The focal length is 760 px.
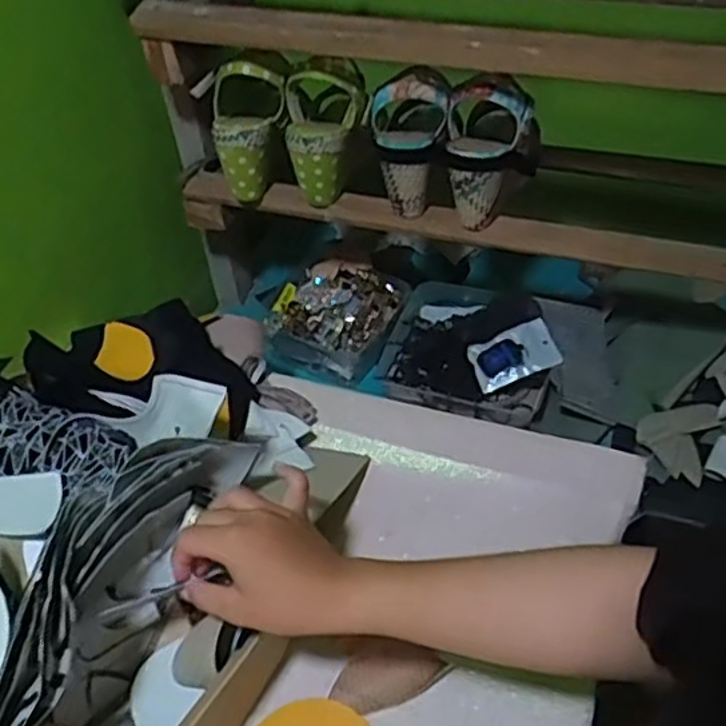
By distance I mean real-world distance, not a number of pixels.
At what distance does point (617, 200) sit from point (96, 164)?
2.019ft

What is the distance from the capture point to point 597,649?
17.39 inches

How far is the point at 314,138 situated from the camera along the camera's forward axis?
0.757 m

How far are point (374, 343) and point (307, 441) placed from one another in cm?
23.6

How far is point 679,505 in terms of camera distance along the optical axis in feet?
2.642

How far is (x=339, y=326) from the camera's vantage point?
966 mm

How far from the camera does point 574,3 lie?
707 millimetres

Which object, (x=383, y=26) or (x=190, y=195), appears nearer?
(x=383, y=26)

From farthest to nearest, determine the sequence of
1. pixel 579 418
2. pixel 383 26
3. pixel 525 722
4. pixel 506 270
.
pixel 506 270
pixel 579 418
pixel 383 26
pixel 525 722

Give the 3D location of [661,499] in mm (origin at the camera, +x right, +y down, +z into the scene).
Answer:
(318, 146, 815)

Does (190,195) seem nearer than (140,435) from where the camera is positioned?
No

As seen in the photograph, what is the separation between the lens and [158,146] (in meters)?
0.906

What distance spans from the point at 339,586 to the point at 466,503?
248mm

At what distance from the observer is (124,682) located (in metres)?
0.555

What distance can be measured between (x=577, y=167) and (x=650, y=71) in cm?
25.6

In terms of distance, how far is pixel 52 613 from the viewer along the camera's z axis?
1.462 feet

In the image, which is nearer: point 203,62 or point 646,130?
point 203,62

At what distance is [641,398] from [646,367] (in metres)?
0.037

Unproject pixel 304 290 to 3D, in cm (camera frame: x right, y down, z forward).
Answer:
(-7.6, -9.6, 100.4)

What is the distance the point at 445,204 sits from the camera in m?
0.805

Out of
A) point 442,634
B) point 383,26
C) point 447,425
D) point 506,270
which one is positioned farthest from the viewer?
point 506,270

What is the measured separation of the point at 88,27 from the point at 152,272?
0.311 metres

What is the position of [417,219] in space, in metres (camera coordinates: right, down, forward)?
(0.057, -0.152, 0.807)
